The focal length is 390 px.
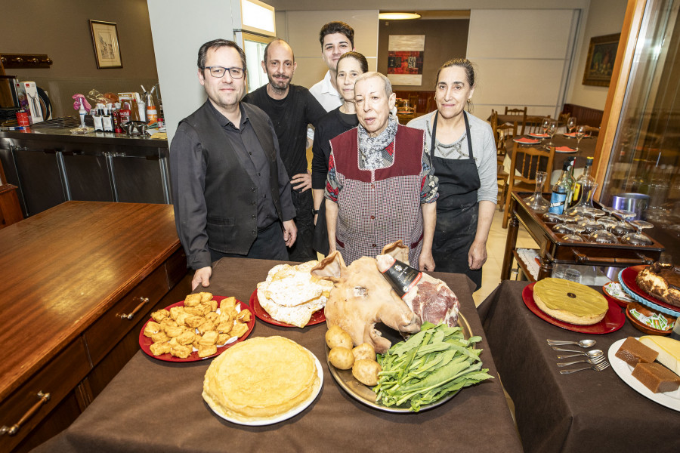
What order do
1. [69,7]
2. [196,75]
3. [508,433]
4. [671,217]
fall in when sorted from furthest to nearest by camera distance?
[69,7] → [196,75] → [671,217] → [508,433]

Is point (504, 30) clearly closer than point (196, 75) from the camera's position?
No

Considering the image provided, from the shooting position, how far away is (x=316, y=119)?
8.96ft

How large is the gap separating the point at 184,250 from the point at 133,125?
2.67 metres

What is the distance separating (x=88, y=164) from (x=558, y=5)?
25.7 ft

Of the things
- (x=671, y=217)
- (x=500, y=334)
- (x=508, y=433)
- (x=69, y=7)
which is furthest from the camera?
(x=69, y=7)

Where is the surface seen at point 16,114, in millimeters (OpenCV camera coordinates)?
(-3657, -1267, 4445)

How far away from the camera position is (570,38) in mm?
7156

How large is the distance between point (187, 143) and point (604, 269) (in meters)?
2.44

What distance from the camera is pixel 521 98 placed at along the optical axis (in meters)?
7.59

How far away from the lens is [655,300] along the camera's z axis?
141 cm

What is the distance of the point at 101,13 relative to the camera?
6363 millimetres

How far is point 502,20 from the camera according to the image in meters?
7.19

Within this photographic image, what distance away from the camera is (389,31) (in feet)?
35.1

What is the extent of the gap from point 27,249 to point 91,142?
256cm

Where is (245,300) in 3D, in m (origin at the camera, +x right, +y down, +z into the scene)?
(-0.35, 0.28, 1.48)

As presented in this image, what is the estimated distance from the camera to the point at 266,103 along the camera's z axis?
2.63 meters

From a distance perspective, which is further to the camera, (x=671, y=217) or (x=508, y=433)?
(x=671, y=217)

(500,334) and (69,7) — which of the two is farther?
(69,7)

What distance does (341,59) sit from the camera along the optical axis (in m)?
2.17

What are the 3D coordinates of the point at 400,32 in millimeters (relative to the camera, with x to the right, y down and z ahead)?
(1631, -5264, 10688)

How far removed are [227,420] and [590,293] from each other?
1.41 metres

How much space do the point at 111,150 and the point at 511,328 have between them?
398cm
